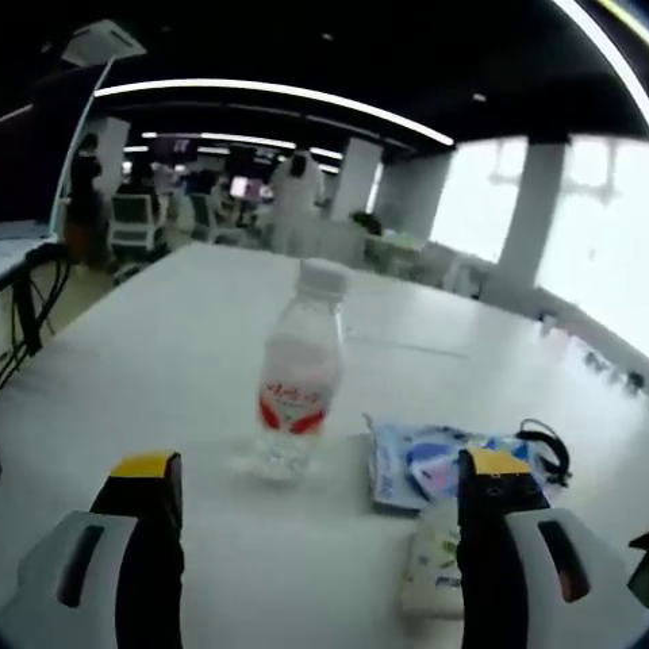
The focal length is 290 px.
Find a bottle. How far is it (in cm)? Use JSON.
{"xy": [303, 365], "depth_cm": 17.1}
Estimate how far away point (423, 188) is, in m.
4.424
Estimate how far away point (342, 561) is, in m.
0.159
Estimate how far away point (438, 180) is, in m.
4.007
